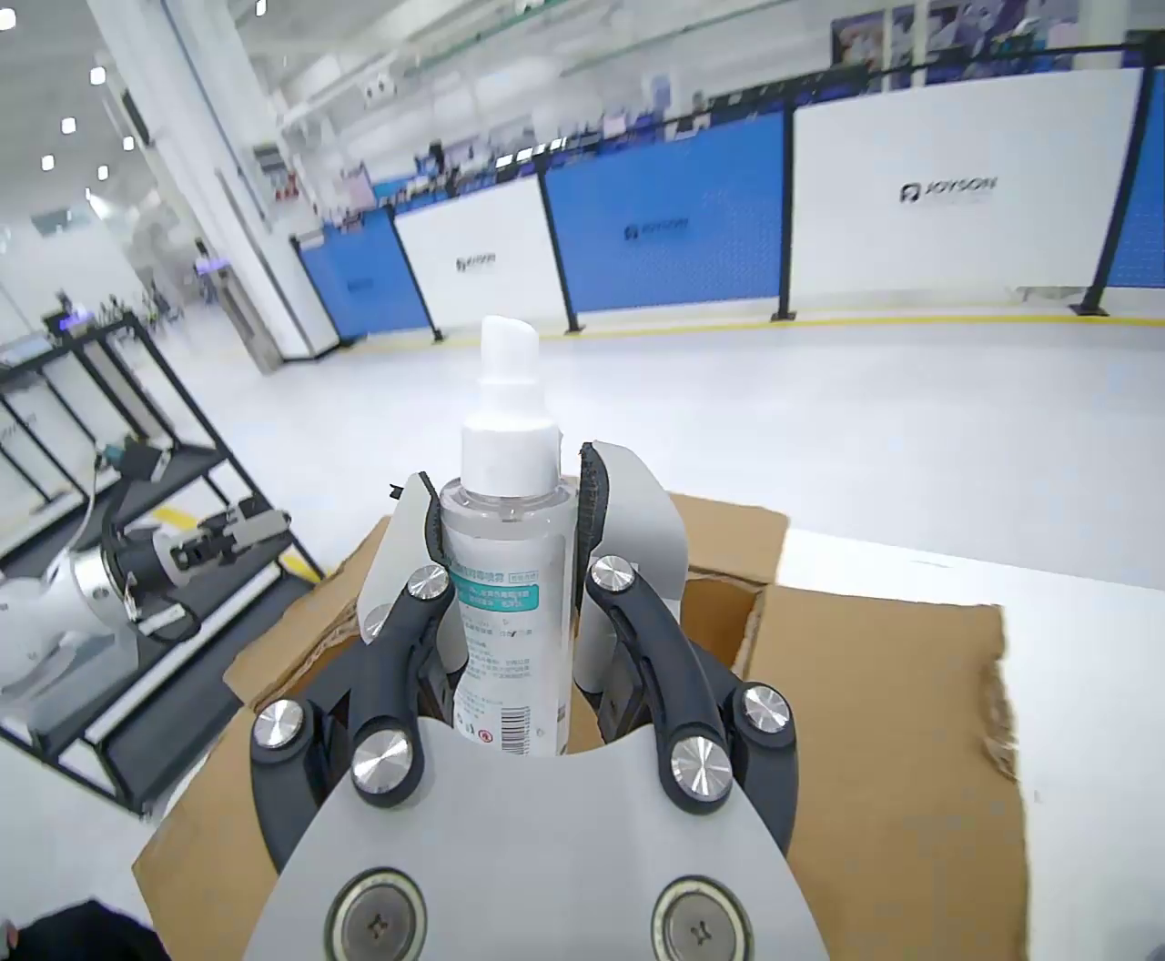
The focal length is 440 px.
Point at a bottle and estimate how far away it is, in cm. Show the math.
Position in the image: (511, 511)
Opposite edges: (443, 534), (574, 537)
Size in pixels = √((574 - 443)² + (537 - 534)²) = 131 px
True size ≈ 3.2 cm
Depth = focal length · true size / size in pixels = 440 · 3.2 / 131 = 10.7 cm
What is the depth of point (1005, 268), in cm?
196.3
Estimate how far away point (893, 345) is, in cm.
204.4
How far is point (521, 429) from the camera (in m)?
0.103
